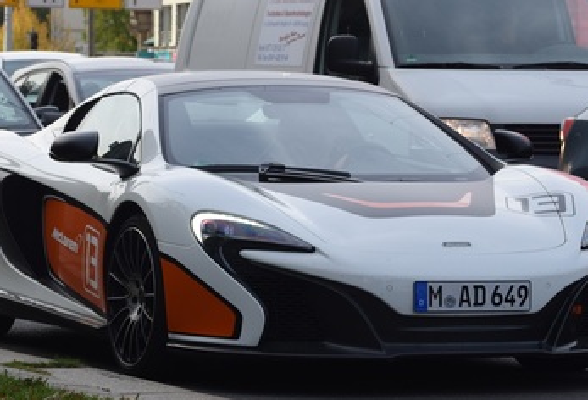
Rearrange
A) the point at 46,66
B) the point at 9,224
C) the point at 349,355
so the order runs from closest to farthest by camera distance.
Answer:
the point at 349,355, the point at 9,224, the point at 46,66

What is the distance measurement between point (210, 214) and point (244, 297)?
40cm

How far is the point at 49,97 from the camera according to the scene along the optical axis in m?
21.8

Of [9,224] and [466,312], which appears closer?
[466,312]

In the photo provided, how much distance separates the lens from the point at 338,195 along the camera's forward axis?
32.0 ft

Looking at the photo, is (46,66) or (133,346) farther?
(46,66)

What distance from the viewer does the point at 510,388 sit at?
9.76 metres

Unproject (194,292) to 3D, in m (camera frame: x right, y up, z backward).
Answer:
(-0.41, -0.38, -9.38)

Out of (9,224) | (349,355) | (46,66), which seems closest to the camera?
(349,355)

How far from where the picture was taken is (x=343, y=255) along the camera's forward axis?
924 cm

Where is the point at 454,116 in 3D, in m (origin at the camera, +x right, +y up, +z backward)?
(1.04, 0.54, -14.88)

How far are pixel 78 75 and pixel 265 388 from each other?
1184cm

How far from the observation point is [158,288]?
9.50 meters

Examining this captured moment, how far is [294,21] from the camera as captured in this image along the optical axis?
16663mm

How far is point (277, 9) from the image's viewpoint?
16.9 meters

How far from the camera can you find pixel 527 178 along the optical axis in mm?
10218

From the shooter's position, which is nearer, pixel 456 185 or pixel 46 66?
pixel 456 185

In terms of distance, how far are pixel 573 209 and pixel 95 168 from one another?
2245mm

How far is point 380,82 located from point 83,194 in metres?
5.30

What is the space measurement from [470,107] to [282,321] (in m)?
5.90

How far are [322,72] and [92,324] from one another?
6187 mm

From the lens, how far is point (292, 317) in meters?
9.28

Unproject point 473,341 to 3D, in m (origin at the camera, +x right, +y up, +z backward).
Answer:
(0.73, -0.57, -9.32)
